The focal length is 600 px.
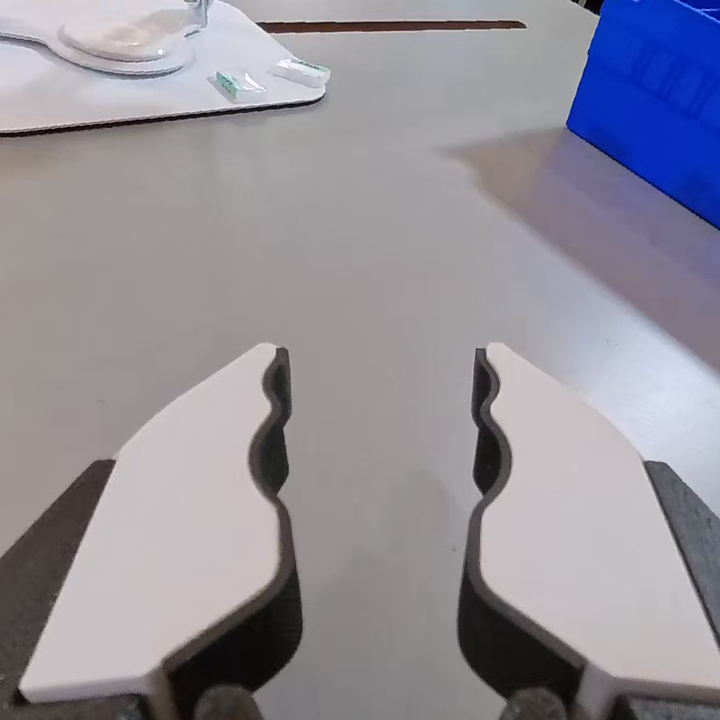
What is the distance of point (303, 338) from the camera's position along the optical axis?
251 millimetres

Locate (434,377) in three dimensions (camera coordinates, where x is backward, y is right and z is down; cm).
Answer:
(-25.0, 3.2, 0.9)

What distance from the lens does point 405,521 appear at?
0.199 meters

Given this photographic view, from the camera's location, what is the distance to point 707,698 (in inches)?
2.28

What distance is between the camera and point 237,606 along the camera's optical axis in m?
0.069

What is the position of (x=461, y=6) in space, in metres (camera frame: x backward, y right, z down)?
(-0.624, 0.107, -0.358)

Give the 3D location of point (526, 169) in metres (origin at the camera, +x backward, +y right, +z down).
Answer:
(-0.400, 0.113, -0.125)

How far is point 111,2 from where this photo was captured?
1.443 ft

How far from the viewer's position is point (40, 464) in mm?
191

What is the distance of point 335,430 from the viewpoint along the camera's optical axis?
221mm

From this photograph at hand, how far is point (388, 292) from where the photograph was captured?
0.931 feet

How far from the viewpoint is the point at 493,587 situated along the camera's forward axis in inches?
2.75
